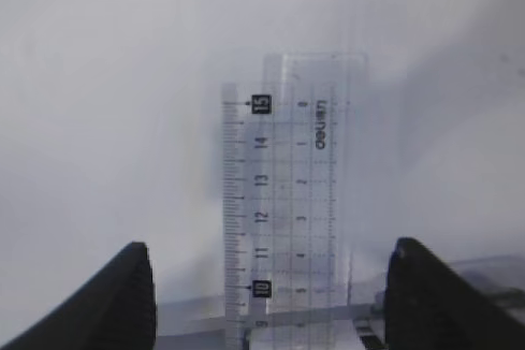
<question>From the tips of the fingers, how far is it to the ruler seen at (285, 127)?</question>
<answer>From the fingertips, the distance to the ruler comes to 3.4 cm.</answer>
